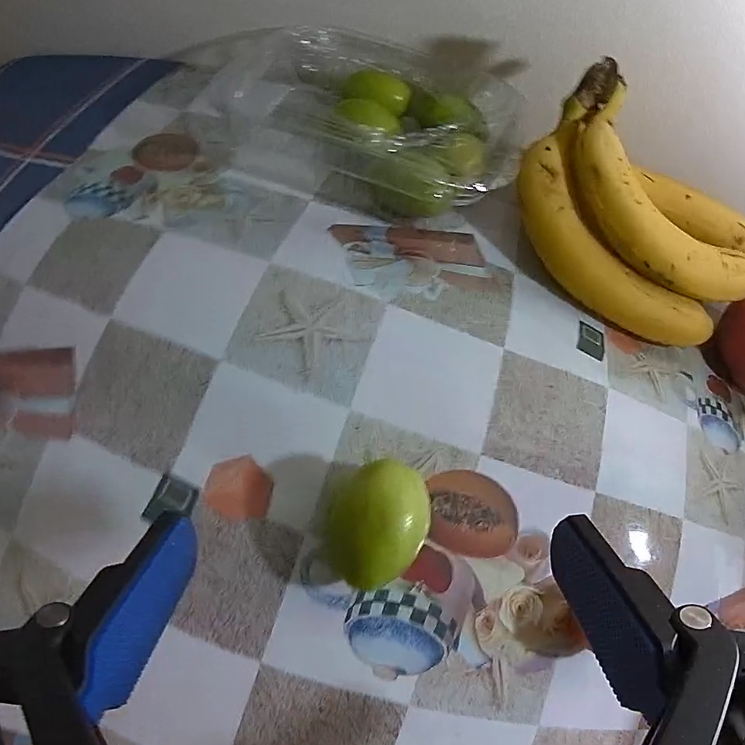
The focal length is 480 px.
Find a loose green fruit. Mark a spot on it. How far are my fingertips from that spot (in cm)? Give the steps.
Where the fingertips would meet: at (368, 505), depth: about 13.1 cm
Loose green fruit: at (377, 525), depth: about 17.3 cm
Ahead = object depth - fingertip depth = 17.3 - 13.1 = 4.2 cm
Right of the fingertips: about 0.3 cm
Down from the fingertips: about 1.9 cm
Distance = sqrt(ahead^2 + right^2 + down^2) = sqrt(4.2^2 + 0.3^2 + 1.9^2) = 4.6 cm
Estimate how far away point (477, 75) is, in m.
0.296
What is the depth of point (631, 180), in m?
0.230
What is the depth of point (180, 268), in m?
0.240
